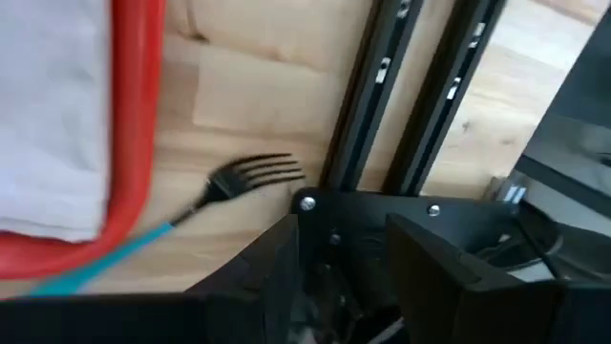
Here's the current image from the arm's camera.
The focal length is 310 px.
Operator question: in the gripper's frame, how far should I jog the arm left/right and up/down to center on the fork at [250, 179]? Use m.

The sideways and vertical offset from the gripper's axis to the fork at [250, 179] is 0.052 meters left and 0.021 meters down.

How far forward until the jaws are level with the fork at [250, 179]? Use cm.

Ignoring sideways offset, the fork at [250, 179] is ahead of the fingertips along the approach axis by 9.8 centimeters.

